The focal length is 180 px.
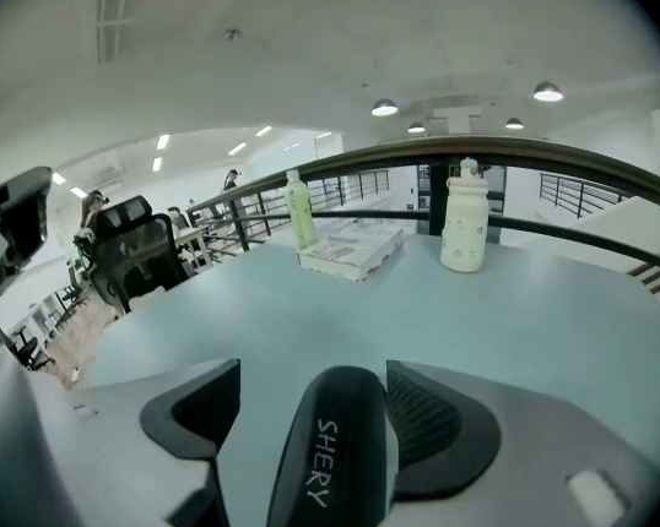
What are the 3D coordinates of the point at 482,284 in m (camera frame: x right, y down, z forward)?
(0.262, 0.034, 0.274)

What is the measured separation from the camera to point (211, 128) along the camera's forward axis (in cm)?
234.0

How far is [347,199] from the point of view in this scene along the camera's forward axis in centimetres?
601.3

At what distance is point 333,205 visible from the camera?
566.9cm

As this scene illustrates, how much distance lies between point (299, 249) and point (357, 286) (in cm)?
23.0

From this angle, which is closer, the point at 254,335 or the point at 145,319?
the point at 254,335

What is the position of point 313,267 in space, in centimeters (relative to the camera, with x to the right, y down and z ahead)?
(-3.7, 1.0, 41.9)

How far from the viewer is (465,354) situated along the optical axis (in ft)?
0.563

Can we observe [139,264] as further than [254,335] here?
Yes

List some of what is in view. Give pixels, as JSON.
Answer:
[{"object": "black oblong case", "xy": [330, 467]}]

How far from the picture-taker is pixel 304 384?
0.563 ft

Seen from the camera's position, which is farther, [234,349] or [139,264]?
[139,264]

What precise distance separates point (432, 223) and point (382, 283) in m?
0.389

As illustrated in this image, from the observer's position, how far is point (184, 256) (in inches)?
112.73

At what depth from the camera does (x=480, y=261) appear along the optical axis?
0.992 ft

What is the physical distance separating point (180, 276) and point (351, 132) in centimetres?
613.4

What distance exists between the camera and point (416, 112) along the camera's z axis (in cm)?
514.9

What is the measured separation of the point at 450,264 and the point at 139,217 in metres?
1.469
